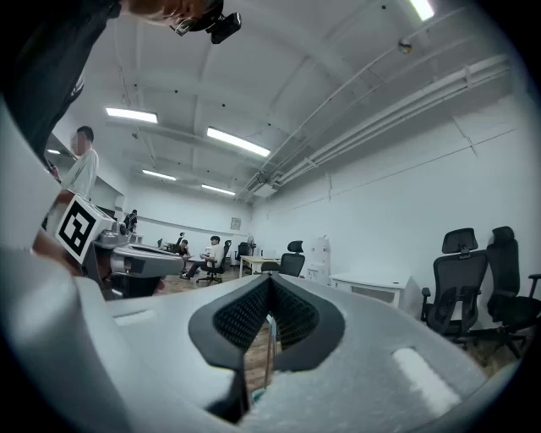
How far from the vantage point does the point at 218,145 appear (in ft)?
9.009

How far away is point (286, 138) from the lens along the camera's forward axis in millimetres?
2762

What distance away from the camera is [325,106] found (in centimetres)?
187.8

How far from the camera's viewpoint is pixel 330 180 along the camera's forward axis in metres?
2.423

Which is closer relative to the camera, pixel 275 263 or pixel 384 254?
pixel 384 254

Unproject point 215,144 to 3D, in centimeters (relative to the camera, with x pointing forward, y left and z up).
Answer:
(271.8, 134.6, 166.2)

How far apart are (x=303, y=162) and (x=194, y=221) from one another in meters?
4.687

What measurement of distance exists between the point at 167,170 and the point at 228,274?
161.99 inches

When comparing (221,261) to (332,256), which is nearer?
(332,256)

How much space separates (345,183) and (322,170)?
723mm

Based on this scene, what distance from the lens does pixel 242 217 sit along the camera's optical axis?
19.042ft

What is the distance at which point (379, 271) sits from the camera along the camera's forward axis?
1.348 meters

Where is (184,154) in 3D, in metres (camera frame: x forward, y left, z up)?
(3.229, 2.606, 1.776)

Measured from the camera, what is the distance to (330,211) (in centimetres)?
230.3

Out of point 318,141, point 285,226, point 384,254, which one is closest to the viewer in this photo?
point 384,254

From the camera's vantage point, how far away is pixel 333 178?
2.372 metres

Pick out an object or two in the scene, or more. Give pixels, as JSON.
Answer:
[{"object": "teal broom handle", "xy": [270, 338]}]

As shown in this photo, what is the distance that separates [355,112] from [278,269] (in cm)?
342.3
